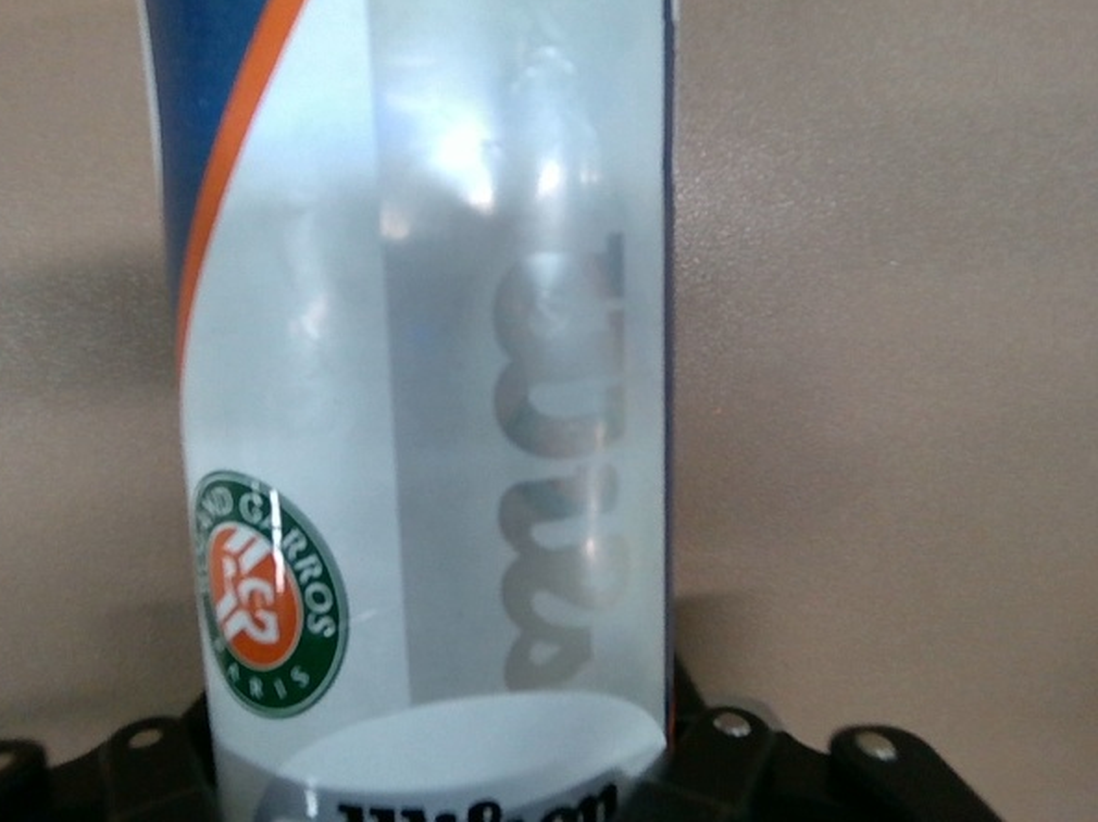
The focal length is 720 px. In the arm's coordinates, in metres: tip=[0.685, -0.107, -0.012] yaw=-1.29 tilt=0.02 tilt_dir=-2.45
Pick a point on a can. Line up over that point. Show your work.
Can: pixel (413, 126)
Where the gripper would land: (462, 641)
Offset right in the picture ~ 0.000 m
Offset up in the picture ~ 0.098 m
Picture right, in the arm's axes = (cos(yaw), sin(yaw)) = (cos(-1.29), sin(-1.29)) = (0.277, -0.961)
Picture up, in the arm's axes = (-sin(yaw), cos(yaw)) = (0.961, 0.277)
Move = offset right * picture right + offset up * picture up = 0.000 * (0.277, -0.961) + 0.098 * (0.961, 0.277) = (0.094, 0.027) m
Target = tip + move = (0.685, -0.107) + (0.094, 0.027) = (0.779, -0.080) m
Length of the move = sqrt(0.094**2 + 0.027**2) = 0.098 m
Lined up before moving (within 0.02 m)? 0.098 >= 0.02, so no
